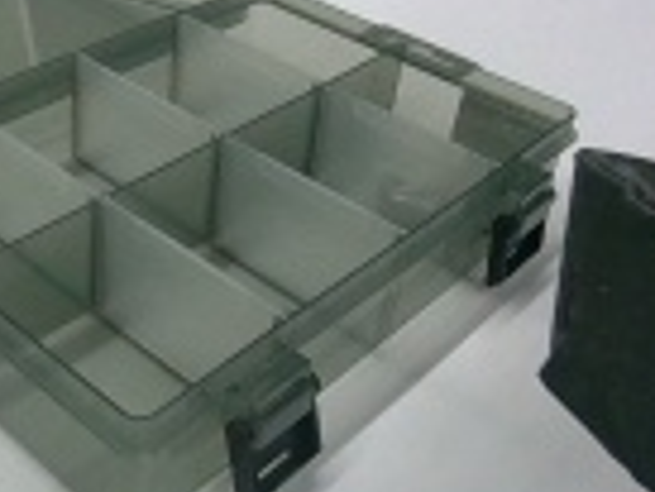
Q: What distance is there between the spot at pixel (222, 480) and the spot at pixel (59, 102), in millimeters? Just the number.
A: 140
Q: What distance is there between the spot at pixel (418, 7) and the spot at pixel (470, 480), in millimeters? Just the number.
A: 277
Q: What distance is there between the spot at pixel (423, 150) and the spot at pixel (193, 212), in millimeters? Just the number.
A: 72
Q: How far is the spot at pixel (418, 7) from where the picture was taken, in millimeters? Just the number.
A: 491
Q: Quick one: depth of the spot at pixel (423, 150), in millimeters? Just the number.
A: 321
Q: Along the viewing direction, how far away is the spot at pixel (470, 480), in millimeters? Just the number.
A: 271
